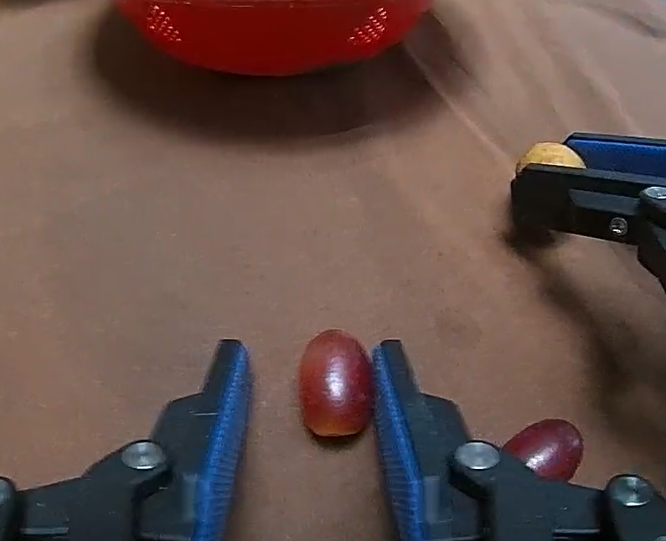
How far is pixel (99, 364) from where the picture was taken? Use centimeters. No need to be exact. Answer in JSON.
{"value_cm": 13}
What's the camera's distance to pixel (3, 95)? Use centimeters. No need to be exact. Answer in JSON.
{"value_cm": 19}
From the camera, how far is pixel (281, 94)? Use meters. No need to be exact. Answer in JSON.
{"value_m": 0.20}
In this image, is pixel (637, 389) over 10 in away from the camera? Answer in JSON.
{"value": false}
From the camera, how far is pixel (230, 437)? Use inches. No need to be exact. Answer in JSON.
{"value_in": 4}
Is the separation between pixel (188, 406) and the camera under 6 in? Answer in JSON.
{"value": true}
